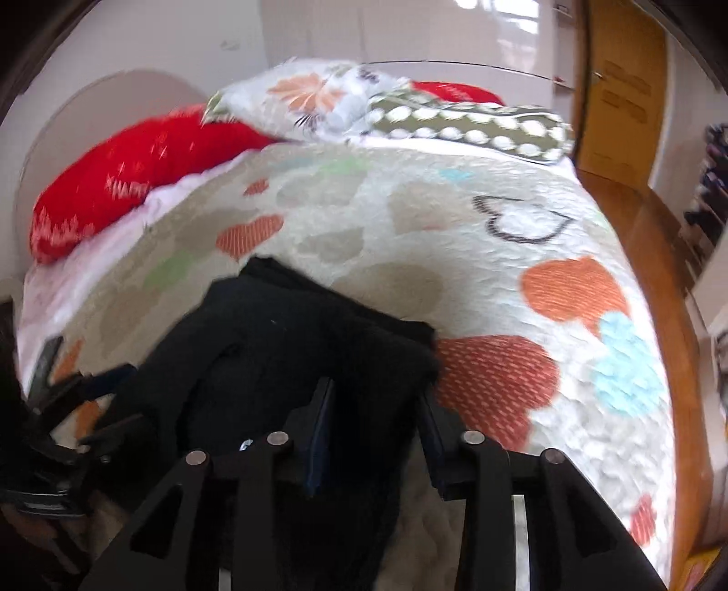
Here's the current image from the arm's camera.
Q1. What's the 3D distance the surface at x=383, y=276 to the point at x=282, y=346 (m)?
A1. 0.116

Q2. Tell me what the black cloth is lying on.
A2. The black cloth is lying on the bed.

Q3. is the point at x=282, y=346 behind the surface at x=316, y=251 depth-wise
A3. No

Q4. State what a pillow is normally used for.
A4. It is used to support the head while resting or sleeping.

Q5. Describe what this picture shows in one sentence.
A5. Black gripper jaws are in front of a piece of black cloth on a bed with a heart-patterned cover, with pillows at the far end and a wooden door in the background.

